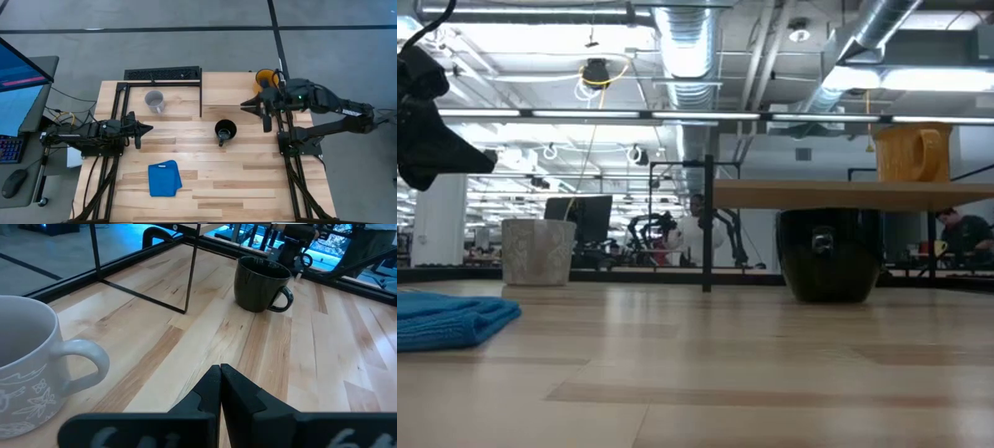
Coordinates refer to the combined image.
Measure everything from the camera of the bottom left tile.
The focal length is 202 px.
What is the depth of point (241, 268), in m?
0.386
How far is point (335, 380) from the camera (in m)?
0.317
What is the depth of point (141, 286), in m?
0.434
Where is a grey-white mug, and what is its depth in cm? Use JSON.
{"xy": [31, 367], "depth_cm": 14.7}
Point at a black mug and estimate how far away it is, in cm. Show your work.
Position in the image: (260, 283)
Edge pixels: (234, 284), (286, 284)
Size in pixels = 286 - 234 = 52 px
Actual size ≈ 10.2 cm
Distance = focal length · actual size / size in pixels = 202 · 10.2 / 52 = 39.6 cm
